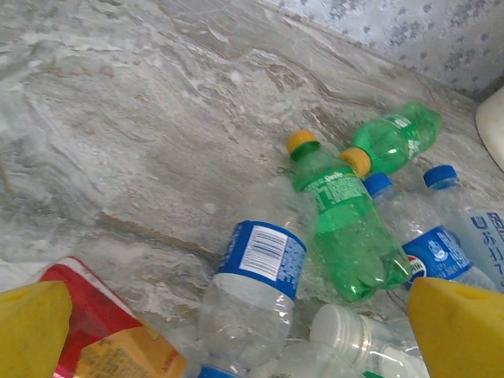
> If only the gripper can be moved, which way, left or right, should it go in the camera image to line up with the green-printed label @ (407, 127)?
right
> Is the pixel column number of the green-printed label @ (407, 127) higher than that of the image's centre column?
yes
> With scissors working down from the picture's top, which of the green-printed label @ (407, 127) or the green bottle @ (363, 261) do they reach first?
the green-printed label
